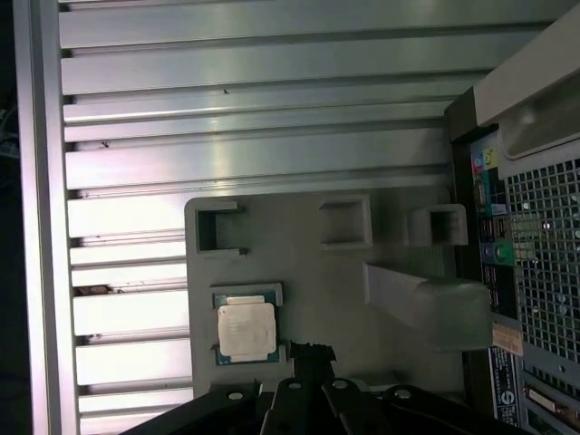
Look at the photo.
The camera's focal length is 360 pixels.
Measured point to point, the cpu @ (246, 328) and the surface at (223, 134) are 156 mm apart.
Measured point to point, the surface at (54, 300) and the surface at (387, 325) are 268 mm apart.
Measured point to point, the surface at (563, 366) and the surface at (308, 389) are 183 mm apart.
